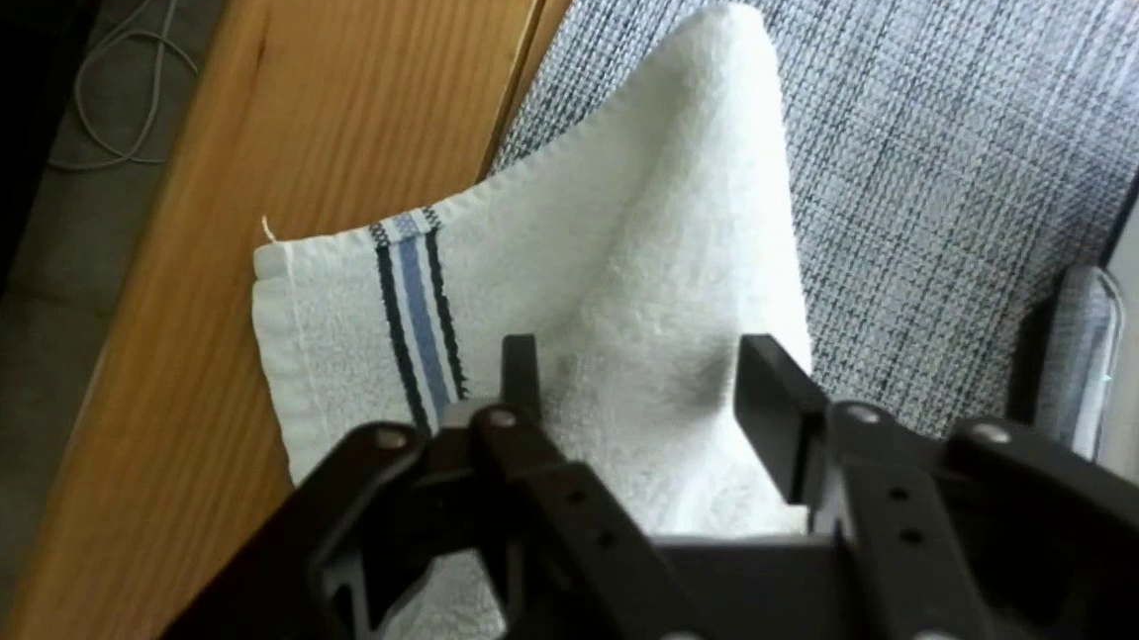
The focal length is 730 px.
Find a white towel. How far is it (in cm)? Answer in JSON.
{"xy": [688, 285], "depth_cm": 16.6}
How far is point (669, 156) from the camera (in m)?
0.17
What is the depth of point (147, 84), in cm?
83.1
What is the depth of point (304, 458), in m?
0.20
